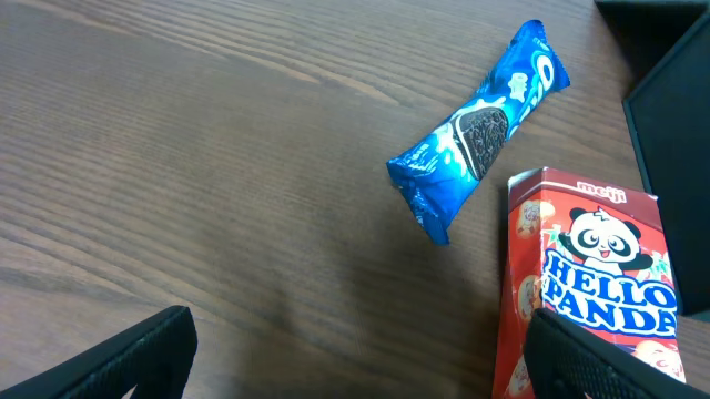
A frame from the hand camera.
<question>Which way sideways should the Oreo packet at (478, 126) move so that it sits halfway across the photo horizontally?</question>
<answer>Left.</answer>
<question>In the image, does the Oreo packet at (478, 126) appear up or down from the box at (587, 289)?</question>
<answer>Up.</answer>
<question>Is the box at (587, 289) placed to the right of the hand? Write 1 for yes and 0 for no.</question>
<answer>1</answer>
